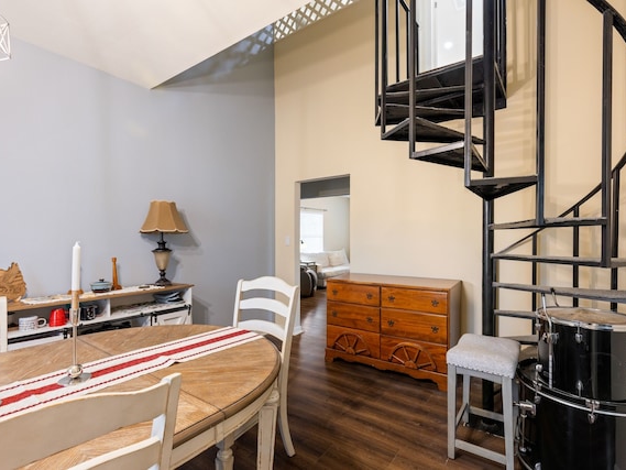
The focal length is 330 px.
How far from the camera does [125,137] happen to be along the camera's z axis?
297 centimetres

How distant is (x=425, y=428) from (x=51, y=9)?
11.7 ft

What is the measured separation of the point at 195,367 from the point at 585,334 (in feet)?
5.23

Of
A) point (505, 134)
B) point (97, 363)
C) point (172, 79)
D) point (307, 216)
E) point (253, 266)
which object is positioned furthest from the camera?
point (307, 216)

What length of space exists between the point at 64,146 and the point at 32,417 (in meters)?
2.76

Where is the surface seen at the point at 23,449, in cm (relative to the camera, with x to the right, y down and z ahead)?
(-43, 32, 51)

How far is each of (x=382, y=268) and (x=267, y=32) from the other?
319 cm

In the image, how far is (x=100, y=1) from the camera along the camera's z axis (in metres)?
2.12

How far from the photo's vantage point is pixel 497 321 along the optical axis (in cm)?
270

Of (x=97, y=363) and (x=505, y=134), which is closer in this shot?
(x=97, y=363)

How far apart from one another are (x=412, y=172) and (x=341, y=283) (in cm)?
127

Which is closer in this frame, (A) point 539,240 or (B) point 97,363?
(B) point 97,363

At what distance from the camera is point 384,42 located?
2044mm

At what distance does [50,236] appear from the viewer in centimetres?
256

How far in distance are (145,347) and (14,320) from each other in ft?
5.11

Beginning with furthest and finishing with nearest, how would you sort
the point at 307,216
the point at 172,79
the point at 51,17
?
the point at 307,216
the point at 172,79
the point at 51,17

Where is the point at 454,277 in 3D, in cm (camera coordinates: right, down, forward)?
(129, 39, 296)

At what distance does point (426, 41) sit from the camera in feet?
8.31

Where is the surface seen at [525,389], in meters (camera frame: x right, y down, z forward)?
(1.07, 0.78, 1.64)

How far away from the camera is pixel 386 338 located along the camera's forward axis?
2813mm

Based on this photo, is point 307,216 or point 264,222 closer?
point 264,222

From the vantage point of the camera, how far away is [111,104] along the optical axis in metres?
2.87

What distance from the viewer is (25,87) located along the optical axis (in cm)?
247
